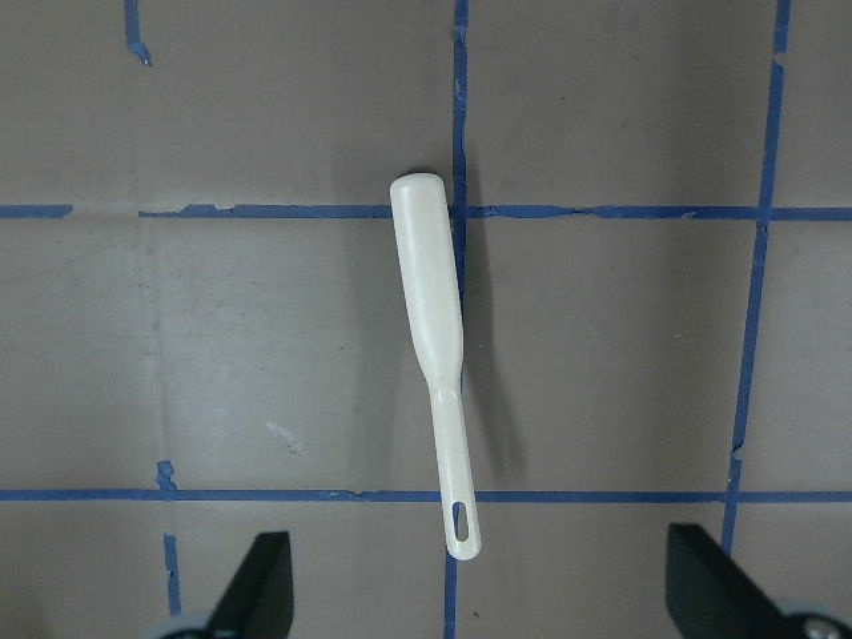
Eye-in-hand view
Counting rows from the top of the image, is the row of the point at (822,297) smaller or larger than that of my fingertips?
smaller
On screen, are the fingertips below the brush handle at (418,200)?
yes
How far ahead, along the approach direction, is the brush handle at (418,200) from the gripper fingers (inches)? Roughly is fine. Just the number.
12
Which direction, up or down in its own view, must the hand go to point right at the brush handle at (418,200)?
up
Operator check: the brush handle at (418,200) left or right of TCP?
left
